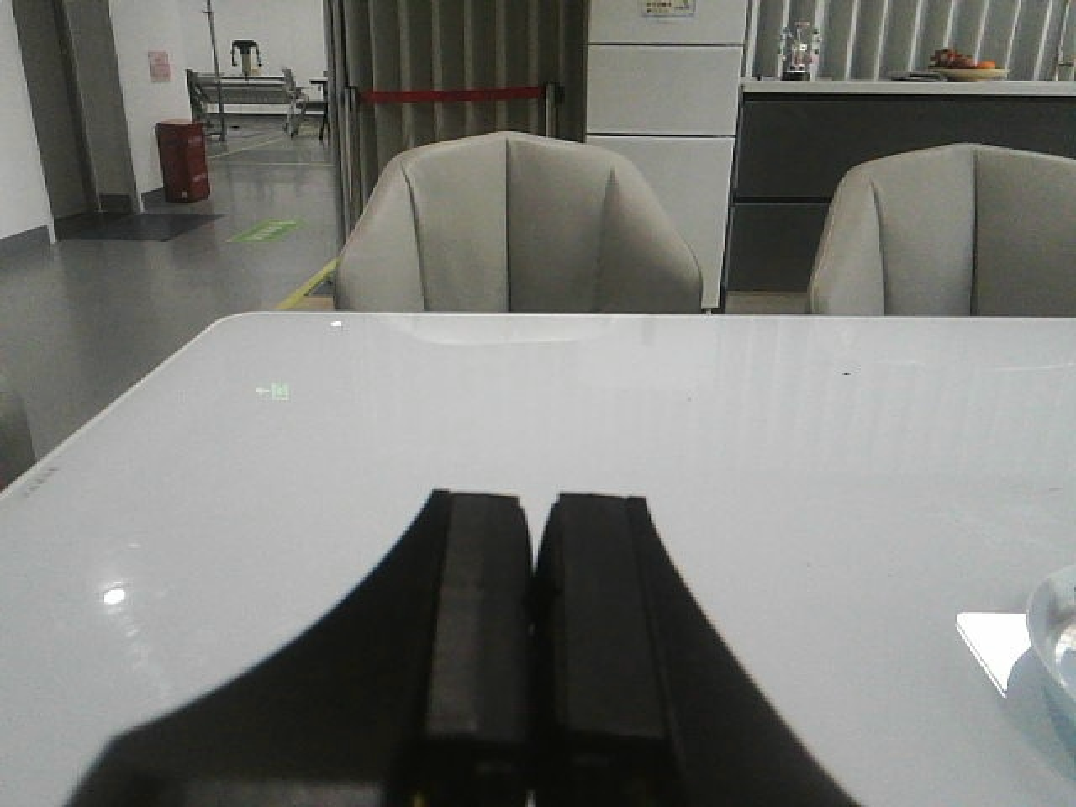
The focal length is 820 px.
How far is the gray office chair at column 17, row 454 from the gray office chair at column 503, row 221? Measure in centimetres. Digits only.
68.7

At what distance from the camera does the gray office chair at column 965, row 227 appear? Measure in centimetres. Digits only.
108.7

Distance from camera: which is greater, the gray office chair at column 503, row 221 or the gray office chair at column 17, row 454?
gray office chair at column 503, row 221

